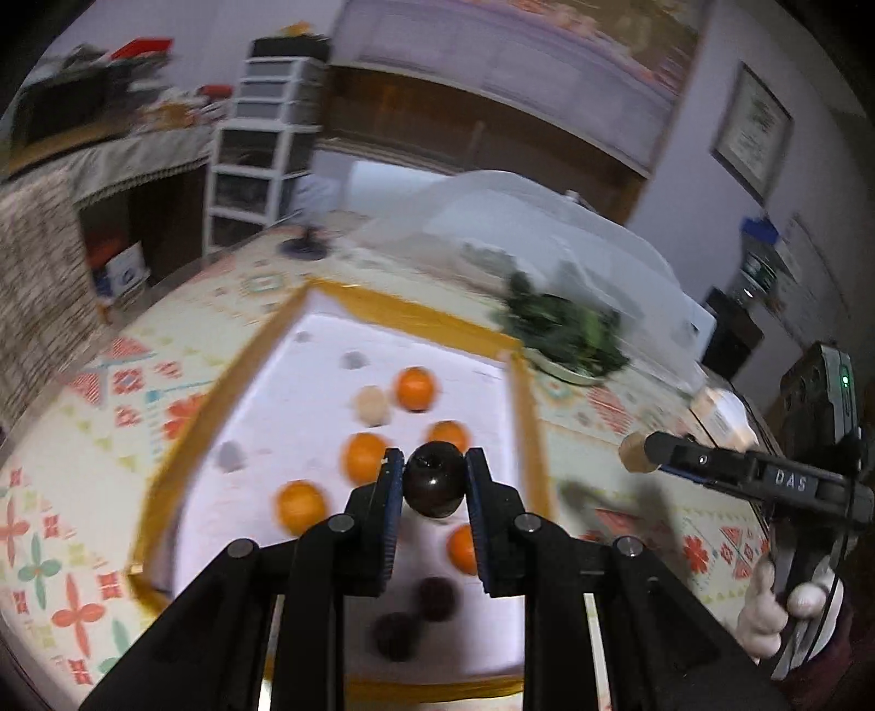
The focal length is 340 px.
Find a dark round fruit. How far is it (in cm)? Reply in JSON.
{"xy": [432, 482], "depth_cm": 11.1}
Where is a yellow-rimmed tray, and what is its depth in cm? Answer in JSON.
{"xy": [417, 332], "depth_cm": 35.0}
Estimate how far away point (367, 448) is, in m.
0.201
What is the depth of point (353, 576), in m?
0.065
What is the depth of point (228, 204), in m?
1.136
